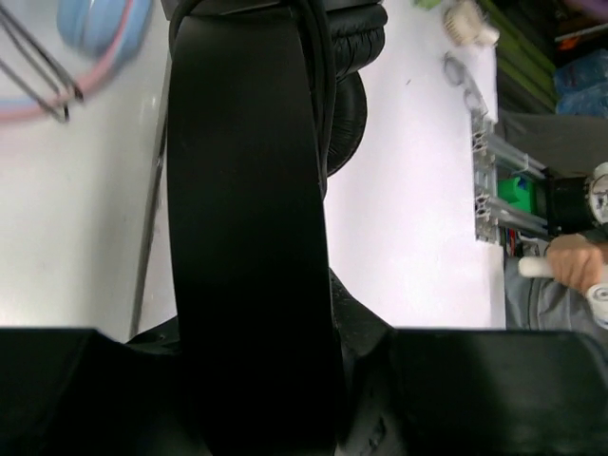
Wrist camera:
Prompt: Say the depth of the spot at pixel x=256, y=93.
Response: 2.5 inches.

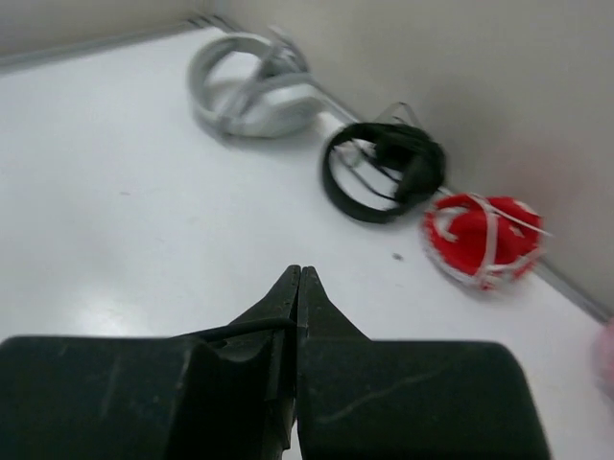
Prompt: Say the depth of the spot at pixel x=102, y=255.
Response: 16.0 inches.

